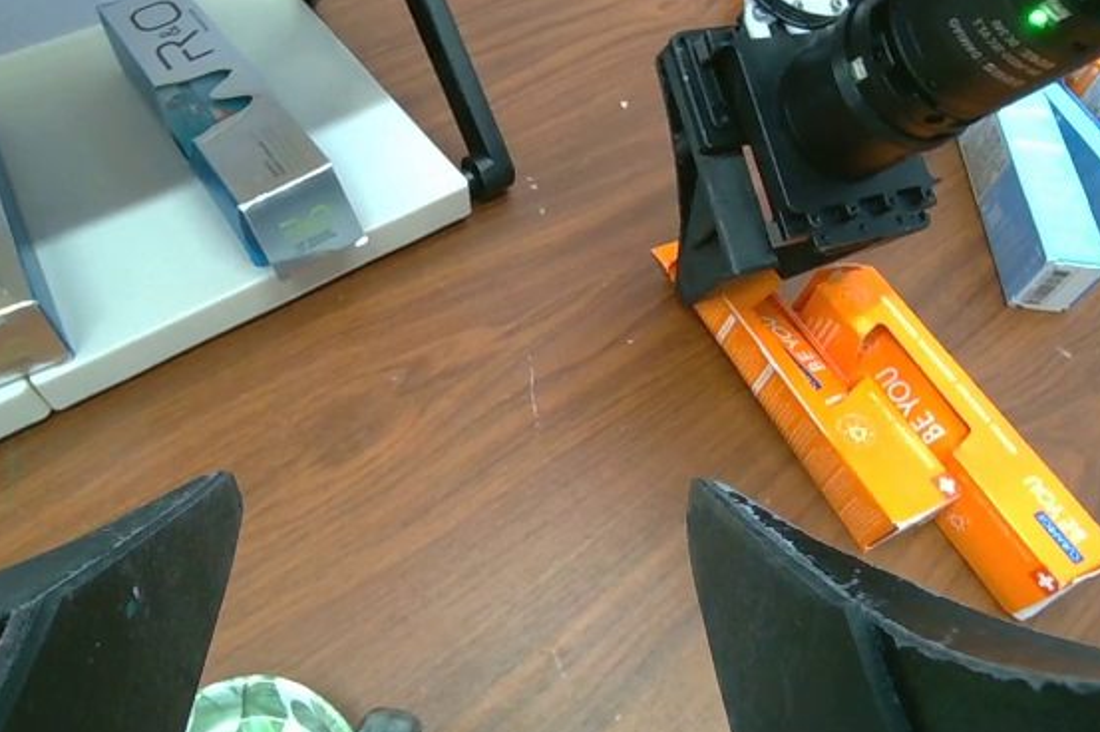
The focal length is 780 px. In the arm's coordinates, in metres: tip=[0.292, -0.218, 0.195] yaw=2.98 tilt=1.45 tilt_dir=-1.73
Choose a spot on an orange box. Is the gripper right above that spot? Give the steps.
Orange box: pixel (1015, 524)
Going straight down, the gripper lands at: (480, 704)
Error right in the image: about 0.211 m
Error up in the image: about 0.057 m
Image right, in the arm's axes = (cos(yaw), sin(yaw)) = (cos(2.98), sin(2.98)) = (-0.987, 0.161)
Image up, in the arm's axes = (-sin(yaw), cos(yaw)) = (-0.161, -0.987)
Move = error right * image right + error up * image up = 0.211 * (-0.987, 0.161) + 0.057 * (-0.161, -0.987) = (-0.217, -0.022) m
New position = tip + move = (0.292, -0.218) + (-0.217, -0.022) = (0.075, -0.240) m
Length of the move = sqrt((-0.217)^2 + (-0.022)^2) = 0.218 m
Lined up (within 0.02 m)? 0.218 >= 0.02, so no
